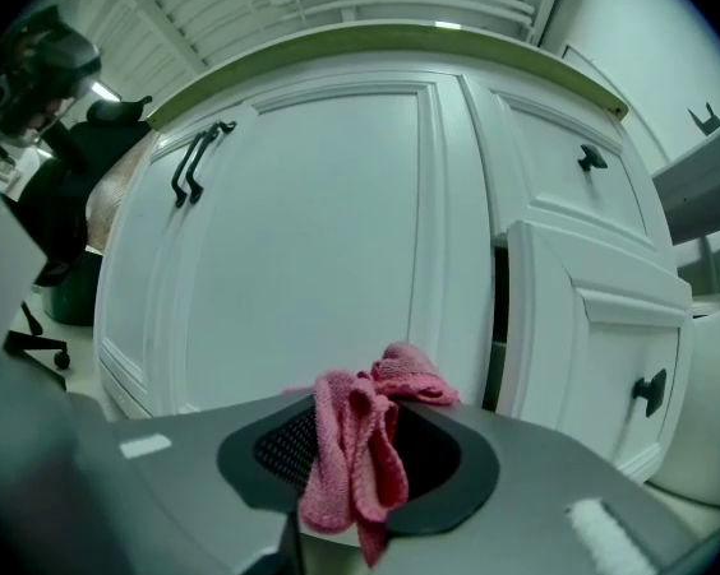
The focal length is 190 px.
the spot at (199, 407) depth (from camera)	128 millimetres
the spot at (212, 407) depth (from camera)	126 millimetres
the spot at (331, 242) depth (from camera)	133 millimetres
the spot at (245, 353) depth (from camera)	128 millimetres
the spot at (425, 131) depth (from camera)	137 millimetres
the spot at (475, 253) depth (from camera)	114 millimetres
